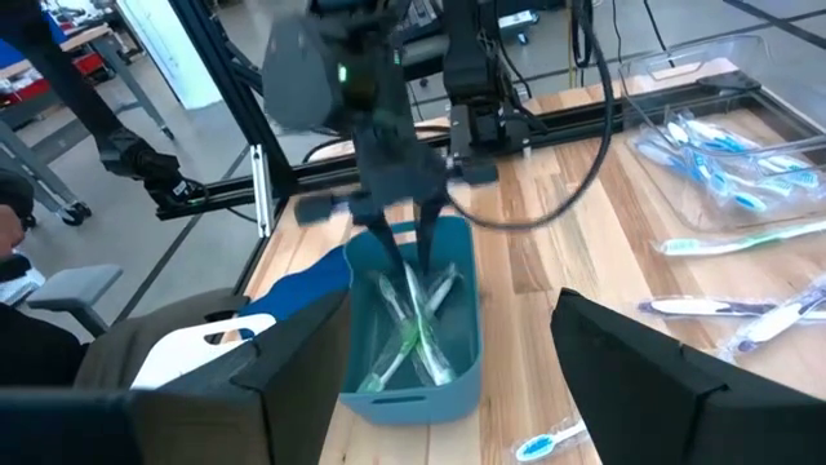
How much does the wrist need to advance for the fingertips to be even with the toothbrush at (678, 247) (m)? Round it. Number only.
0.31

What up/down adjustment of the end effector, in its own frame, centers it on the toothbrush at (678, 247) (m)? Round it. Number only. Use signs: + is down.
0.11

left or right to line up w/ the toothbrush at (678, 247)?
right

